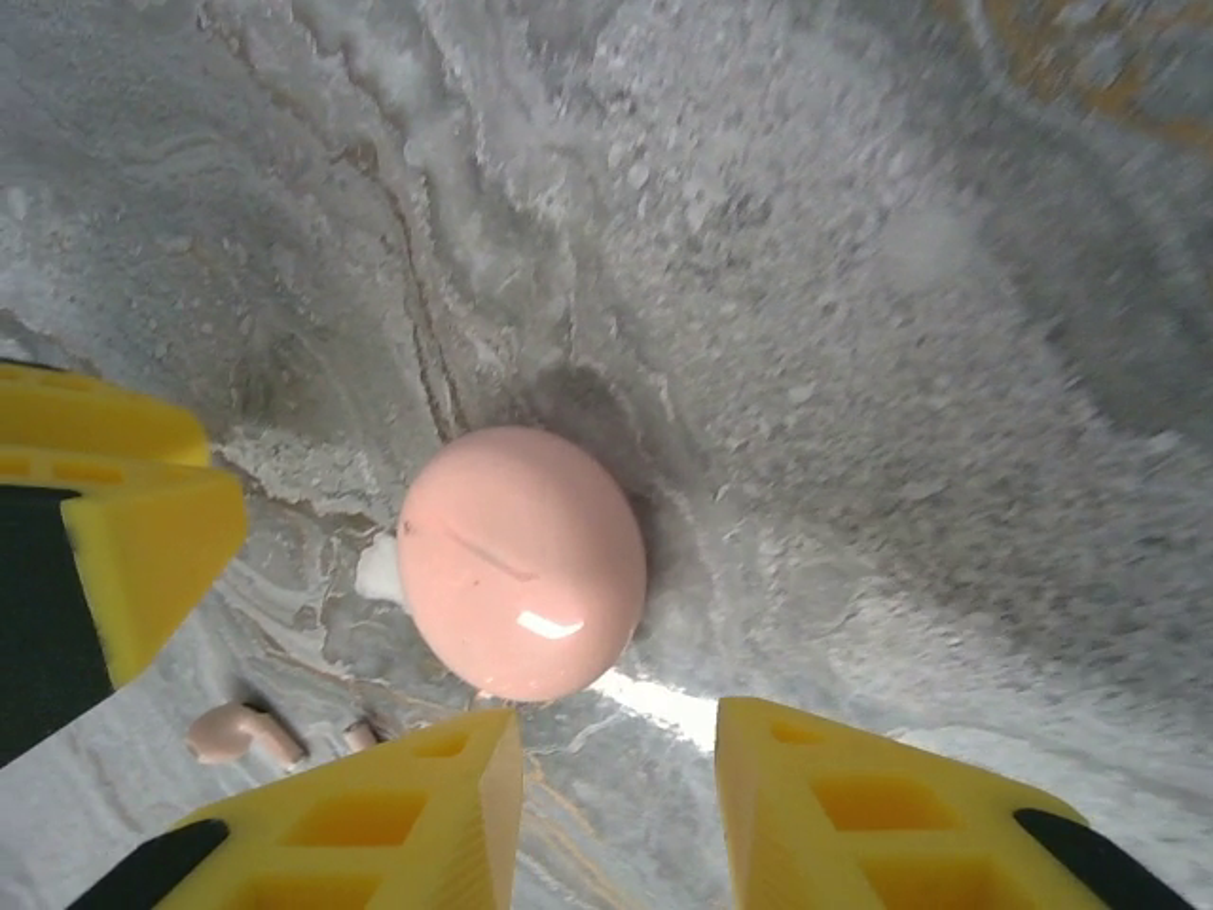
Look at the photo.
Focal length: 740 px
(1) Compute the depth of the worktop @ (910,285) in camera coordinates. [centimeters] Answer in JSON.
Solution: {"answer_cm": 10.5}
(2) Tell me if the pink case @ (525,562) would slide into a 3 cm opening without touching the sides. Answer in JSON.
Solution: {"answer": false}
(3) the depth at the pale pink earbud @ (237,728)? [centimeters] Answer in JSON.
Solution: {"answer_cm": 19.4}
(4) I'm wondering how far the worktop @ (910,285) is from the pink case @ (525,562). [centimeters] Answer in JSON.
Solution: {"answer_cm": 7.0}
